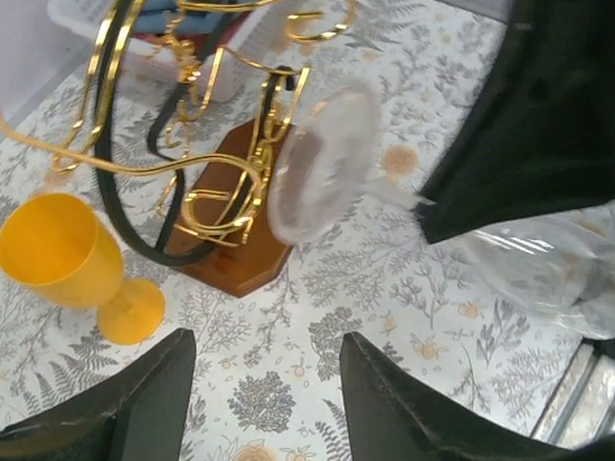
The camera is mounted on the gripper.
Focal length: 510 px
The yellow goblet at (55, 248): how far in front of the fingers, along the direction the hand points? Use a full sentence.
To be level with the yellow goblet at (55, 248), the gripper must still advance 22.0 centimetres.

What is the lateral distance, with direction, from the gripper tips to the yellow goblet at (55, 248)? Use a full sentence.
In the left-right direction, the yellow goblet at (55, 248) is displaced from the claw by 18.6 centimetres left.

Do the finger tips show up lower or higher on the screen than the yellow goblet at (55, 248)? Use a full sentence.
The finger tips are lower in the image.

